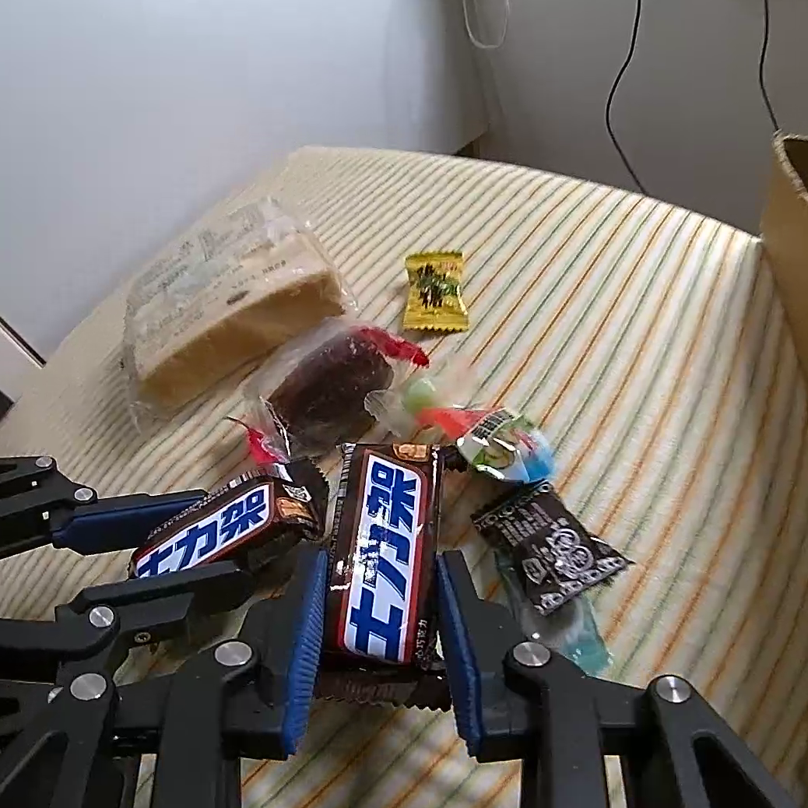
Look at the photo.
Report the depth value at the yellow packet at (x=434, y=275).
It's 20.6 cm away.
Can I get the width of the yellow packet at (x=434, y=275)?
2.4 cm or so.
